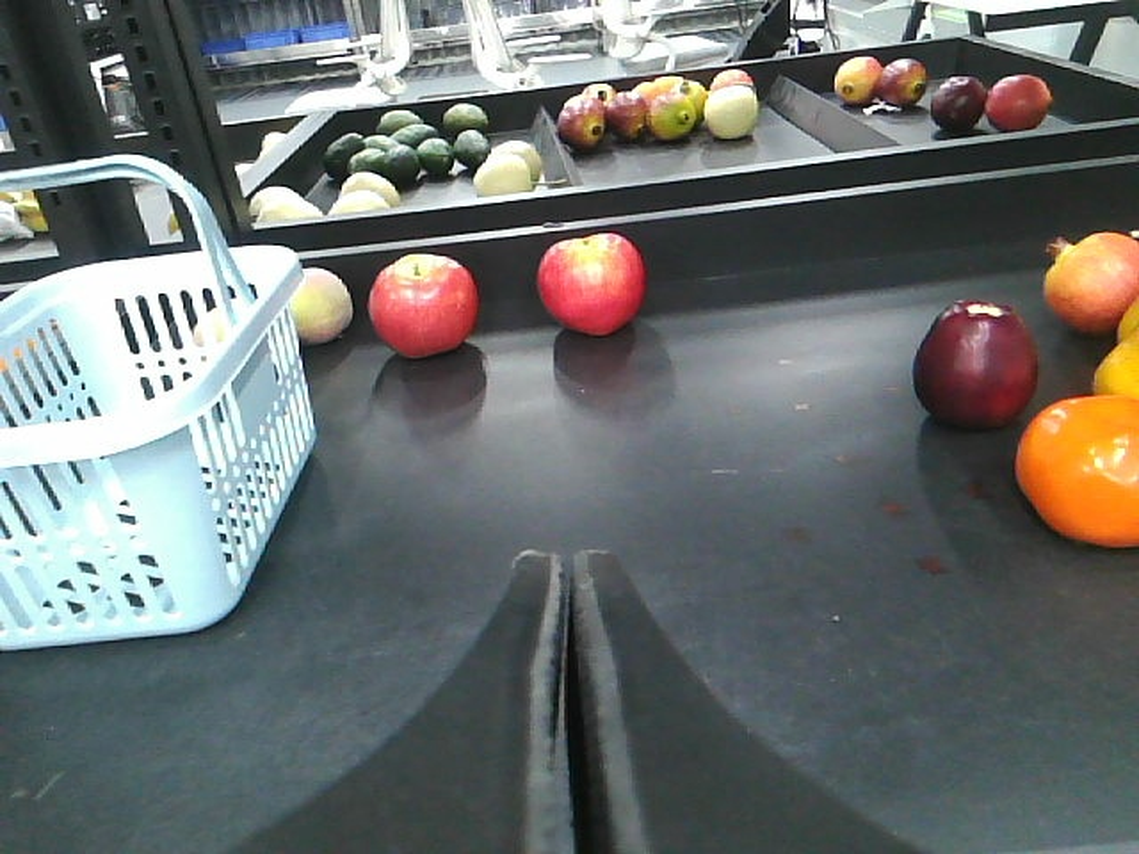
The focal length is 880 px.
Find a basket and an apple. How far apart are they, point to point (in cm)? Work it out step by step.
Basket: pixel (161, 435), depth ≈ 42.7 cm
Apple: pixel (591, 276), depth ≈ 77.7 cm
Gap in the image plane ≈ 25.1 cm
Depth gap = 77.7 - 42.7 = 35.0 cm
Straight-line distance = sqrt(gap in the image plane^2 + depth gap^2) = sqrt(25.1^2 + 35.0^2) = 43.1 cm
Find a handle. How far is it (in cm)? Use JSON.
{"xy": [139, 168], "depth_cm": 47.4}
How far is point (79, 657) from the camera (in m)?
0.503
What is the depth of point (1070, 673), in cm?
41.6
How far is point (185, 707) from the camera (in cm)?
46.0
